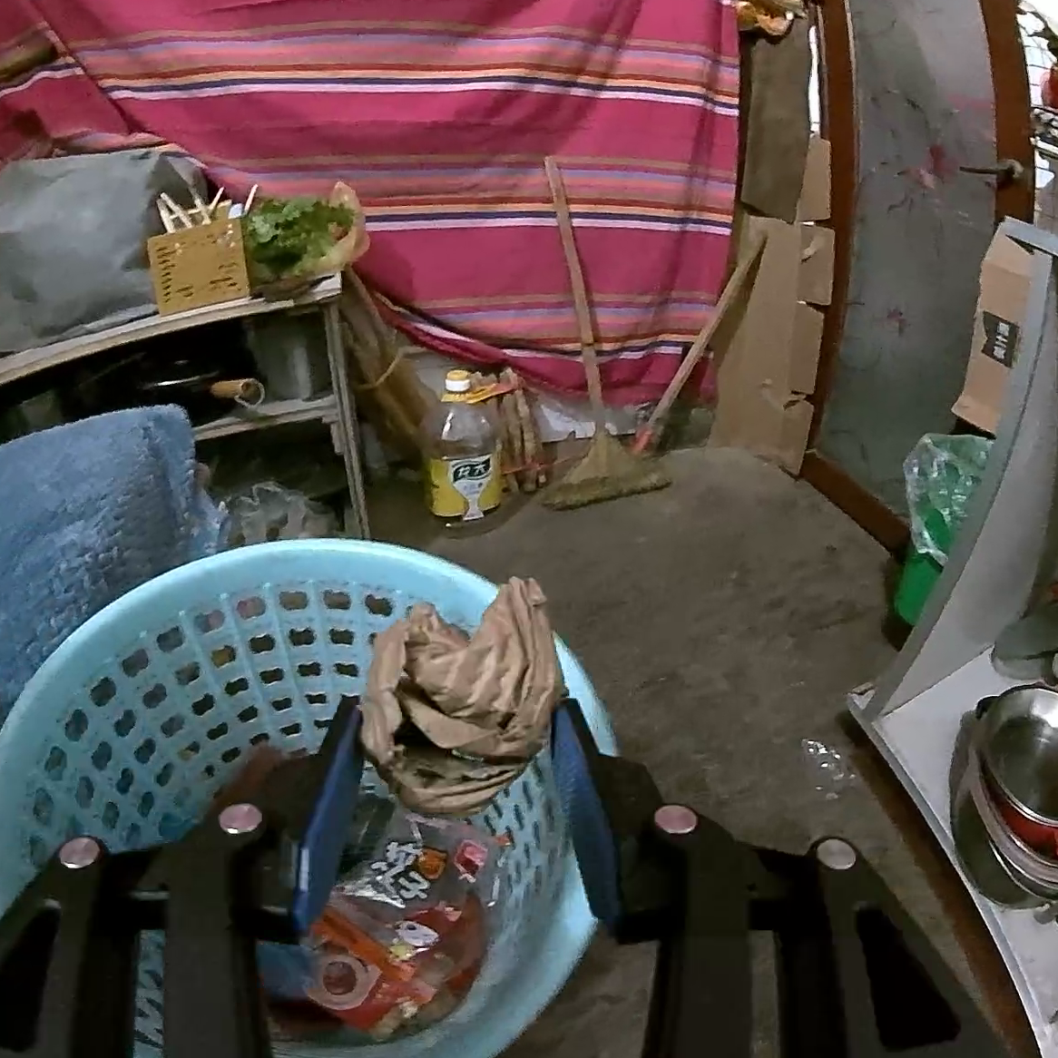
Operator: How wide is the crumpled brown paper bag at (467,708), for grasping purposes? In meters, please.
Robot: ~0.043m
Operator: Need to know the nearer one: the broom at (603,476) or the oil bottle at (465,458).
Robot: The oil bottle
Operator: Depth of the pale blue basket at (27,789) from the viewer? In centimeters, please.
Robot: ~16.7cm
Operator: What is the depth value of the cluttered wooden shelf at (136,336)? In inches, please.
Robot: ~26.3in
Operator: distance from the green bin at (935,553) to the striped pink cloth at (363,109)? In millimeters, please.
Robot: ~1289mm
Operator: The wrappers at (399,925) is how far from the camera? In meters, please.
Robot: ~0.229m
